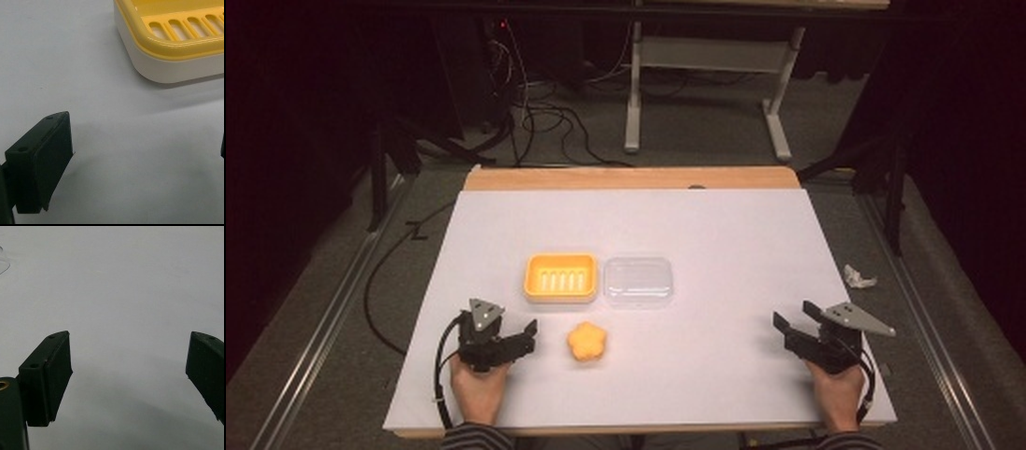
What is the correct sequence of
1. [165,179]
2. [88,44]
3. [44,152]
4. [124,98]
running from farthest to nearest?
[88,44]
[124,98]
[165,179]
[44,152]

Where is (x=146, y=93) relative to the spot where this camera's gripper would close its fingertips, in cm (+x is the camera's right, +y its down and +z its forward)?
(0.5, -2.0, 2.4)

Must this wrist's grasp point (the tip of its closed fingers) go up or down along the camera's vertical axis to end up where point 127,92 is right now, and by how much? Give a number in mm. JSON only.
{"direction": "up", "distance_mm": 21}

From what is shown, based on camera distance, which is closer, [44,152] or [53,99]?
[44,152]

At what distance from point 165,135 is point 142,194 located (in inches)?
1.44

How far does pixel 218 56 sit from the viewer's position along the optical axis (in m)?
0.116

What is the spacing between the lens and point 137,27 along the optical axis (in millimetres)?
120

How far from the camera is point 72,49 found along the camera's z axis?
165 millimetres

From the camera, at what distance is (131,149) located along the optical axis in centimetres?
11.4

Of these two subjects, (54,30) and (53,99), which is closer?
(53,99)

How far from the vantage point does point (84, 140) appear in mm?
119

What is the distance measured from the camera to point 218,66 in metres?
0.124

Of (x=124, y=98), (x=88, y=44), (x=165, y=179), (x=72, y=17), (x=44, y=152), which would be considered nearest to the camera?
(x=44, y=152)

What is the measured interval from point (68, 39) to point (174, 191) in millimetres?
141

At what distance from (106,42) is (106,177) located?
11.1cm

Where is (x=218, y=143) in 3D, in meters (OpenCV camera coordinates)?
(0.063, 0.018, 0.114)

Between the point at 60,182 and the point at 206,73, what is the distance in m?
0.109

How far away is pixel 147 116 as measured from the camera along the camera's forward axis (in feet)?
0.414

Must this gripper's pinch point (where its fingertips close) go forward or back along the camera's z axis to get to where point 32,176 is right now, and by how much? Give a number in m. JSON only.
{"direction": "back", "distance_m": 0.048}

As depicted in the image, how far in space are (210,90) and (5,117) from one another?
0.135 m

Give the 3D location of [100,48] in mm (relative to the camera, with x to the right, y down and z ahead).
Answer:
(-9, -51, 164)

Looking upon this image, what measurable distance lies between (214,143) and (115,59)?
0.092 meters

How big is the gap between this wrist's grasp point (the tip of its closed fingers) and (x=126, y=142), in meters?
0.015

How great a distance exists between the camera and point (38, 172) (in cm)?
6.6

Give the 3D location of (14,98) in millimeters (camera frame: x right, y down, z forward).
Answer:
(-64, -9, 138)

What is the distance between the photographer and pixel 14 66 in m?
0.155
